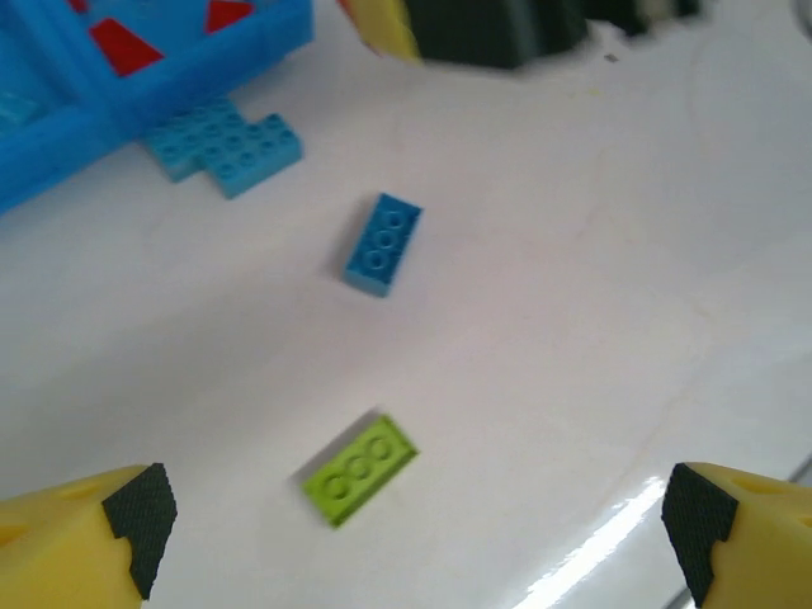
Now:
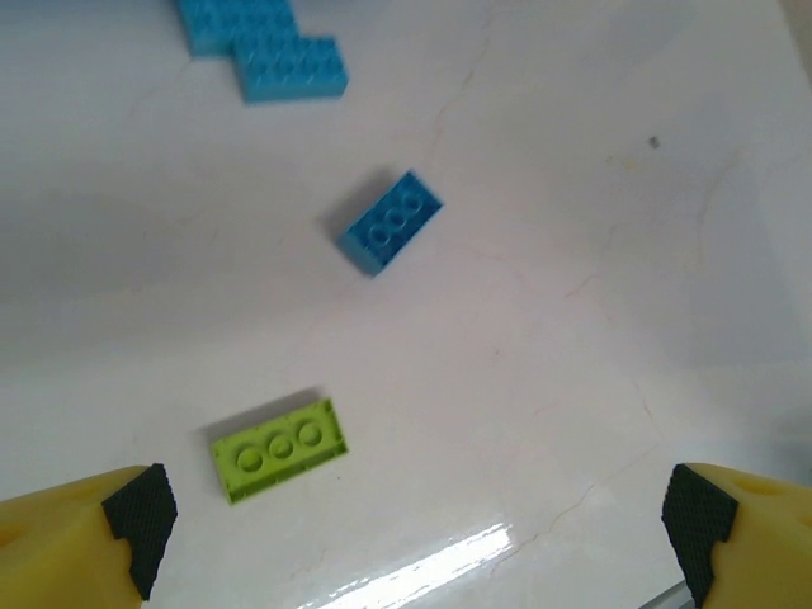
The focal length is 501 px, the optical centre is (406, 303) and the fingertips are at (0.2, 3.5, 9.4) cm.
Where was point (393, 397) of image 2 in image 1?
[443, 391]
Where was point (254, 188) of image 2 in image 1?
[260, 264]
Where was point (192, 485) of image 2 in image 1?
[298, 523]
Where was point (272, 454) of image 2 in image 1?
[355, 476]
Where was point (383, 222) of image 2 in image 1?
[376, 246]
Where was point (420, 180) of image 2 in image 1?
[395, 198]
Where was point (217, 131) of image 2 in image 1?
[215, 231]
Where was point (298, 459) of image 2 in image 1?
[379, 474]
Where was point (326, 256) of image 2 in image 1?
[339, 294]
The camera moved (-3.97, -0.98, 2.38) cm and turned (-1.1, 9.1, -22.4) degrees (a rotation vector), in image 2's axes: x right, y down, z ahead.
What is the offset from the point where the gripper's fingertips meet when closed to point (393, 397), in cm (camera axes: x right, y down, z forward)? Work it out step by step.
In image 1: (443, 391)
Lens distortion: small
Corrected for the turn = (443, 391) rotated by (1.1, -9.1, 22.4) degrees = (331, 374)
Shift in x = 331 - 393 = -62 px
Pixels from centre = 331 - 406 = -75 px
Depth = (focal length × move right - pixels from centre × move ahead) / shift = (501 × (-3.97) - (-75) × 2.38) / (-62) = (-1988.97 - (-178.5)) / (-62) = -1810.47 / (-62) = 29.2 cm
Right of the camera = (x - centre x) × depth / focal length = (393 - 406) × 29.2 / 501 = -0.8 cm
Down from the camera = (y - centre y) × depth / focal length = (397 - 303) × 29.2 / 501 = 5.5 cm
Offset = (right, down, depth) - fingertips = (-0.8, 5.5, 29.2) - (0.2, 3.5, 9.4) = (-1.0, 2.0, 19.8) cm
Between the fingers? no
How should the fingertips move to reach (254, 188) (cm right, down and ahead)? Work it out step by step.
In image 1: (260, 264)
Lens distortion: small
Corrected for the turn = (260, 264) rotated by (1.1, -9.1, 22.4) degrees = (200, 180)
Shift in x = 200 - 254 = -54 px
Pixels from centre = 200 - 406 = -206 px
Depth = (focal length × move right - pixels from centre × move ahead) / shift = (501 × (-3.97) - (-206) × 2.38) / (-54) = (-1988.97 - (-490.28)) / (-54) = -1498.69 / (-54) = 27.8 cm
Right of the camera = (x - centre x) × depth / focal length = (254 - 406) × 27.8 / 501 = -8.4 cm
Down from the camera = (y - centre y) × depth / focal length = (188 - 303) × 27.8 / 501 = -6.4 cm
Offset = (right, down, depth) - fingertips = (-8.4, -6.4, 27.8) - (0.2, 3.5, 9.4) = (-8.6, -9.9, 18.4) cm
Between the fingers? no
